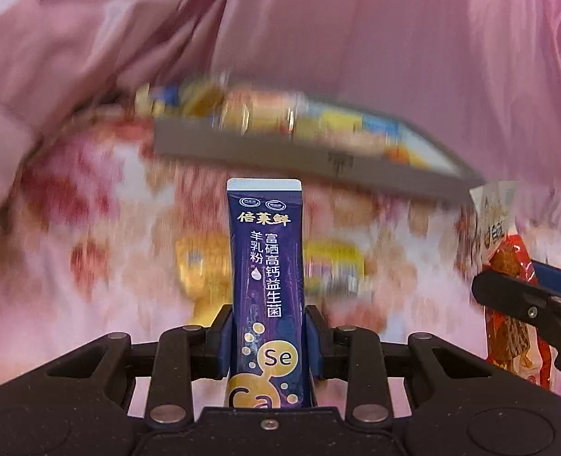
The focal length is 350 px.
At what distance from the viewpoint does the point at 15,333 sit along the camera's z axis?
0.179m

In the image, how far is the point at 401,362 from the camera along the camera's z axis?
9.1 centimetres

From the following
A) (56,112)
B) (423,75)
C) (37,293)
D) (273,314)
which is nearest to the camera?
(273,314)

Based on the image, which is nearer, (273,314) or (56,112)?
(273,314)

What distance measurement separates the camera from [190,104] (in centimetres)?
30.5

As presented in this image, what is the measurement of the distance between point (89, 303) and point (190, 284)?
0.265 feet

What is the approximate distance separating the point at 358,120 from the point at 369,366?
1.627 ft

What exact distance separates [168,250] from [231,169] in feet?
0.299

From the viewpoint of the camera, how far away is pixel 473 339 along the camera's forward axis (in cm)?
28.0

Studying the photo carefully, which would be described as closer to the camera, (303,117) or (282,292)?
(282,292)

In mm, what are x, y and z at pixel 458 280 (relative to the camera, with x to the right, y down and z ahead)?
(198, 57, 345)

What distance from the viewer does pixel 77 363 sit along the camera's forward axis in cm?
7.2

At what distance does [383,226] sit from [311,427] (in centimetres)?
30.7

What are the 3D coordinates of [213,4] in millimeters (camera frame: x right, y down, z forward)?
(-99, -337, 435)

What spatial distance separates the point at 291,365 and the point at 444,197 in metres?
0.284

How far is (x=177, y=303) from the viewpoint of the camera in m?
0.249

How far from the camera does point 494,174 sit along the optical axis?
1.953ft

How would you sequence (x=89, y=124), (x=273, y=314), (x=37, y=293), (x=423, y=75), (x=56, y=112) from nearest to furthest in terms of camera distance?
(x=273, y=314)
(x=37, y=293)
(x=56, y=112)
(x=89, y=124)
(x=423, y=75)

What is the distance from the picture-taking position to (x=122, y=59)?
32.7 cm

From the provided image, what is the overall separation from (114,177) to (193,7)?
0.314 m

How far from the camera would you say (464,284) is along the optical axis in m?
0.344

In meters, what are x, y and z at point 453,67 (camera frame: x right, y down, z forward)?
(0.337, -0.310, 0.556)

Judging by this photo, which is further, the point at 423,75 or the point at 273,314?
the point at 423,75
